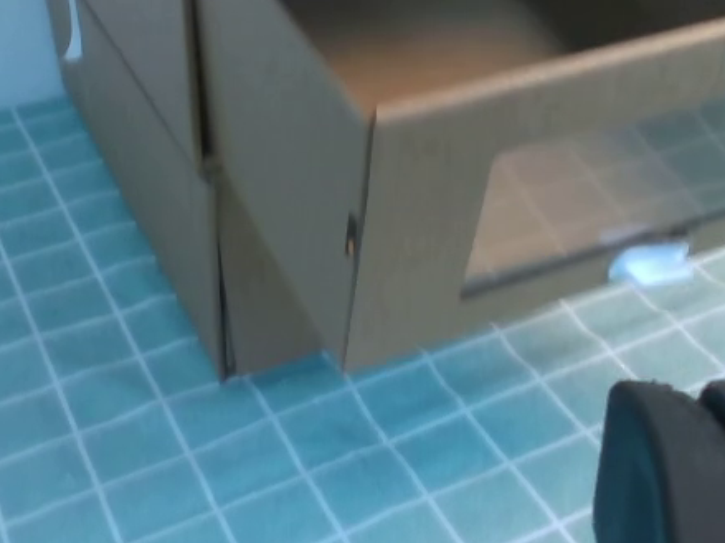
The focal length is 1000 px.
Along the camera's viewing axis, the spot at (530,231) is 38.3 centimetres out.
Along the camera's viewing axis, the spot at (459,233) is 32.9 centimetres out.
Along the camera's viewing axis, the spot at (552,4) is 51.7 centimetres out.
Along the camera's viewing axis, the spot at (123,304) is 57.6 centimetres out.
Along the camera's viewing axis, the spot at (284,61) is 31.4 centimetres out.
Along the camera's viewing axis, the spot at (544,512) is 48.2 centimetres out.
